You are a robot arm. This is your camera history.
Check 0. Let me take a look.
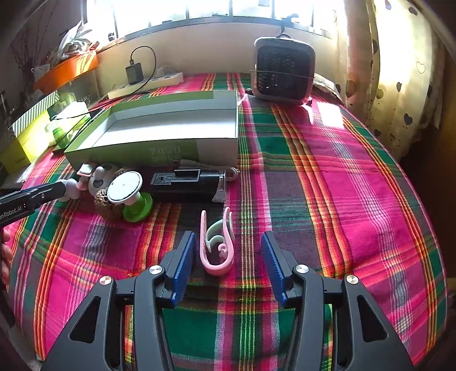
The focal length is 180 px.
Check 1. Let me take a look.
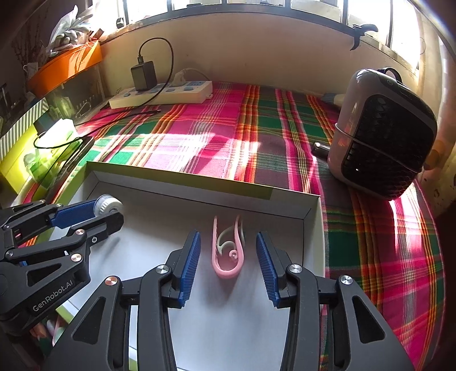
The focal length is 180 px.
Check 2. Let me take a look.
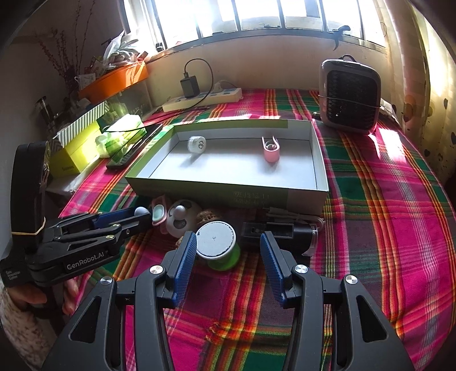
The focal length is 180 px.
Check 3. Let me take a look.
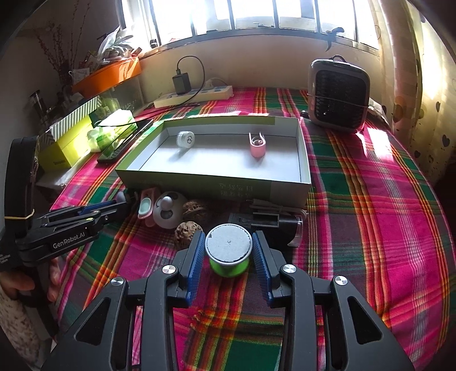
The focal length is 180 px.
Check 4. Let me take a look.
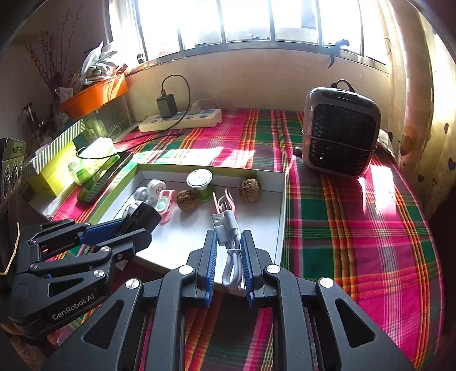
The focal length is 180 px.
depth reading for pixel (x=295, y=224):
7.7 in
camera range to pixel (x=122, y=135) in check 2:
14.4 in
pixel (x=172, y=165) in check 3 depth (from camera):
9.8 in
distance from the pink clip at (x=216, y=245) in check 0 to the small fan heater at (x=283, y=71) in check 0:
11.6 in
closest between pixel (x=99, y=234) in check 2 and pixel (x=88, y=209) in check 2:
Pixel (x=99, y=234) in check 2
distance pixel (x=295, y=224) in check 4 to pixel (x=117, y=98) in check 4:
25.1 in
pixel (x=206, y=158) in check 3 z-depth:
9.8 in
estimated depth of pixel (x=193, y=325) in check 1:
3.8 in
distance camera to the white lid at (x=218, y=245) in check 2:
5.0 in
